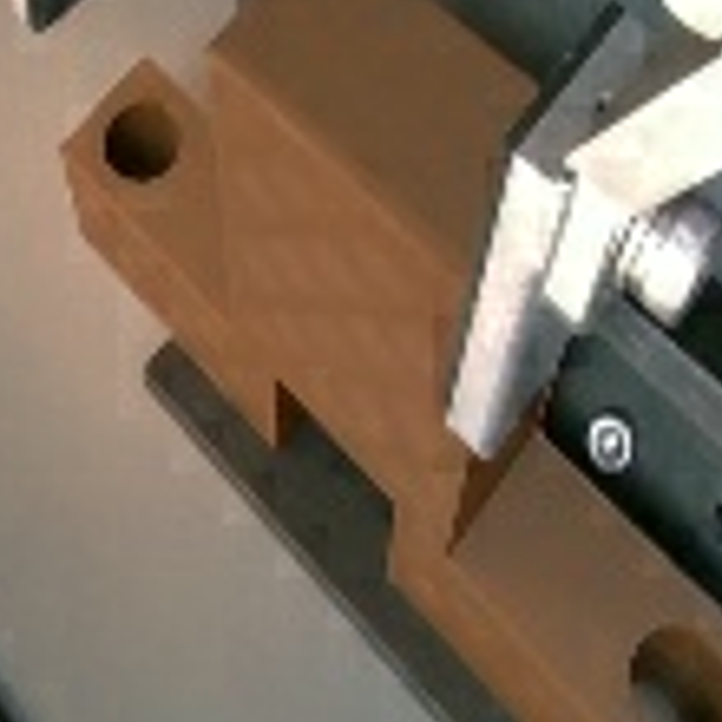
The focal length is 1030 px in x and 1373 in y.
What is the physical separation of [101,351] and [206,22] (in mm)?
85

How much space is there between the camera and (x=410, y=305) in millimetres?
166

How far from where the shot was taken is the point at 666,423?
9.05 inches

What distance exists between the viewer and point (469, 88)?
0.544ft

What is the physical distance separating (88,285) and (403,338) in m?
0.17

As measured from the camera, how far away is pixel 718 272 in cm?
22.7

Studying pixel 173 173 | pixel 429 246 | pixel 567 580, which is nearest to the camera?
pixel 429 246

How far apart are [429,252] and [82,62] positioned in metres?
0.18

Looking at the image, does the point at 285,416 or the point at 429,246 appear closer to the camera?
the point at 429,246

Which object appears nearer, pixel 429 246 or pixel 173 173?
pixel 429 246

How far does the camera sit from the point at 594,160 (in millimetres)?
104

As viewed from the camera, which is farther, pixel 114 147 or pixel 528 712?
pixel 114 147

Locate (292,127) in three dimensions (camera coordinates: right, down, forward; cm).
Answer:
(-1.1, -2.8, 16.3)

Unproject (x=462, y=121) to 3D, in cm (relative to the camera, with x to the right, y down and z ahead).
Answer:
(1.5, -2.8, 16.3)

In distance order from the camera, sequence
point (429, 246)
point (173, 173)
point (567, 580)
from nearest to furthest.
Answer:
1. point (429, 246)
2. point (567, 580)
3. point (173, 173)

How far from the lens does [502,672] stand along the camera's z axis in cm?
22.0

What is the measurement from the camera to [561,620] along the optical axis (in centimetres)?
20.7

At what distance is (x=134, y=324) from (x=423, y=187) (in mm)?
167

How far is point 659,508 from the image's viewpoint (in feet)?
0.77

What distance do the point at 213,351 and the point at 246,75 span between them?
87 mm

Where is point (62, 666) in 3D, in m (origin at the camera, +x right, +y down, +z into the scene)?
(-0.103, 0.079, 0.343)

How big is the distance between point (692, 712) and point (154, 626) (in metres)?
0.17

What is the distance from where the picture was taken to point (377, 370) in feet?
0.61
